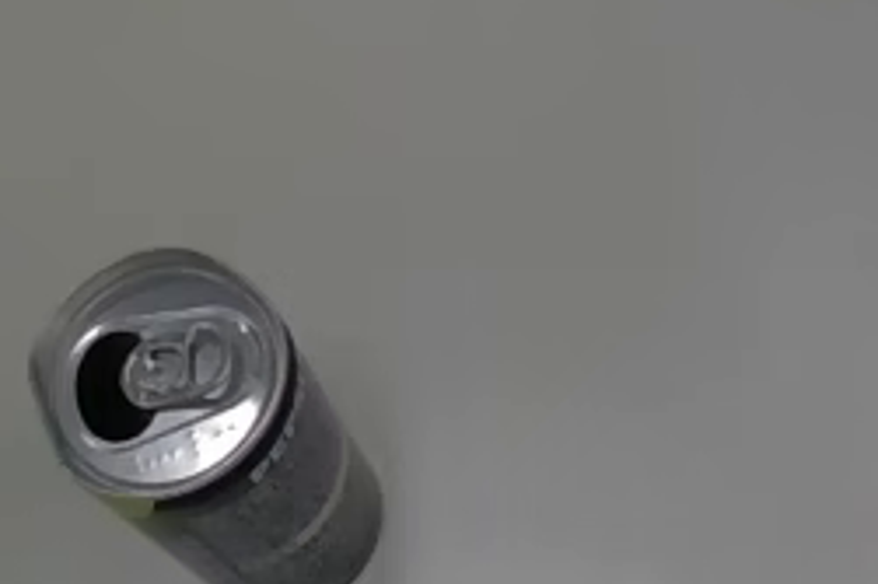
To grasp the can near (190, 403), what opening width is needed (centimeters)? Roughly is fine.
Measured across, the can near (190, 403) comes to 5cm.
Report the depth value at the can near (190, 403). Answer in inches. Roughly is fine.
The z-distance from the camera to the can near (190, 403) is 10in.
